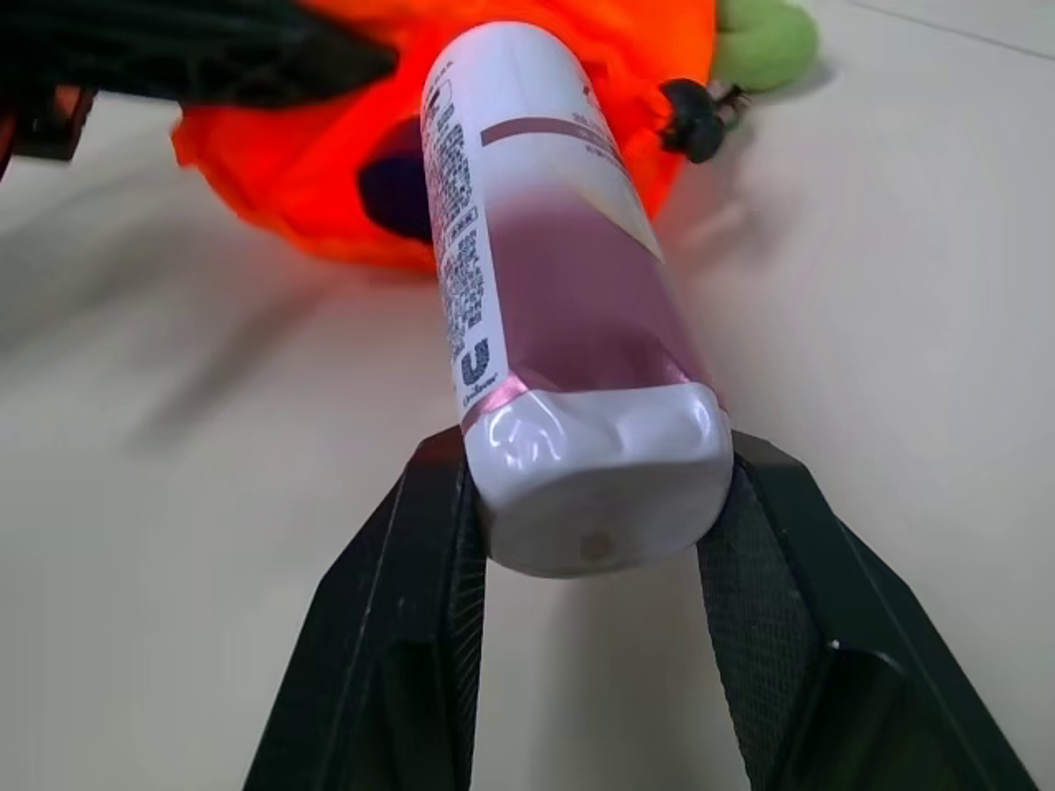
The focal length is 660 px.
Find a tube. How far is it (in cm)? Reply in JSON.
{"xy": [544, 315], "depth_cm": 8.0}
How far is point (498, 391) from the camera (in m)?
0.075
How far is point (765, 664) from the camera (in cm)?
6.7
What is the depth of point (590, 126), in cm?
11.6
